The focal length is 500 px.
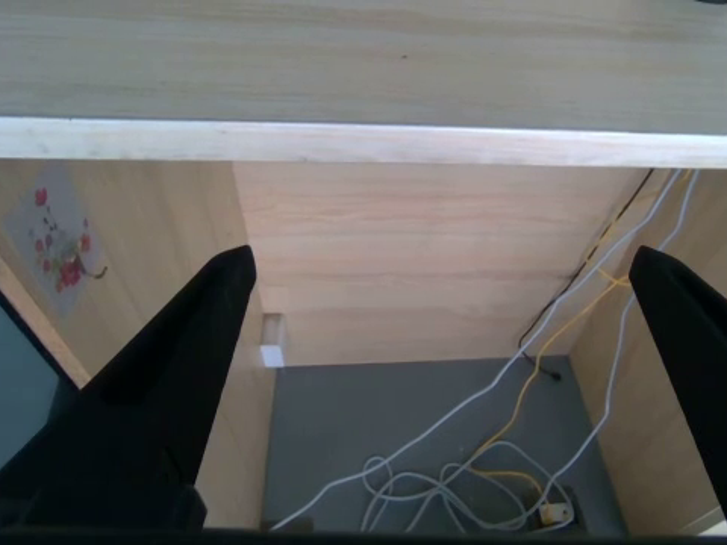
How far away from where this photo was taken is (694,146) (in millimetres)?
184

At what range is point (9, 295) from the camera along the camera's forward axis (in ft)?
0.948

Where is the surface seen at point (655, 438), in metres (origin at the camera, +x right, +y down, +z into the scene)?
(0.565, 0.321, 0.938)

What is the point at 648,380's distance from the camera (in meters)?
0.948

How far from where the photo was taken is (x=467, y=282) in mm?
1061

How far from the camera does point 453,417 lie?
1182mm

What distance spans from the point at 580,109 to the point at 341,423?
3.520 ft

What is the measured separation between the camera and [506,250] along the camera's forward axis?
999 millimetres

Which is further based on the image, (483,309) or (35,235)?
(483,309)

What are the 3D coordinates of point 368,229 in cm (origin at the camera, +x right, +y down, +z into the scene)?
(1.4, -7.7, 93.9)

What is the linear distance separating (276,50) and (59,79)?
86 mm

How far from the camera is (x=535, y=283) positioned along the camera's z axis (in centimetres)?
107.8

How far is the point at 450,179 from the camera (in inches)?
34.11

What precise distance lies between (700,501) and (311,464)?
75.1 centimetres

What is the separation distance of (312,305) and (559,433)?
2.108ft

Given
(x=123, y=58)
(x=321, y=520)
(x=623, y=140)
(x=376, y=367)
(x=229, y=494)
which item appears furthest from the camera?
(x=376, y=367)

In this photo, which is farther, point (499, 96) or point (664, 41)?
point (664, 41)

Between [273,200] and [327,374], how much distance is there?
0.534 meters

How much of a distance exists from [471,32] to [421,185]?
0.606 metres

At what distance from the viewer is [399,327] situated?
1.164 meters

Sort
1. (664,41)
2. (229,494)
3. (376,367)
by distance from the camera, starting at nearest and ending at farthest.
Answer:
(664,41), (229,494), (376,367)

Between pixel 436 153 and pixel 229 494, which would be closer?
pixel 436 153

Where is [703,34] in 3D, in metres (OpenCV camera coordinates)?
(0.202, -0.142, 0.290)
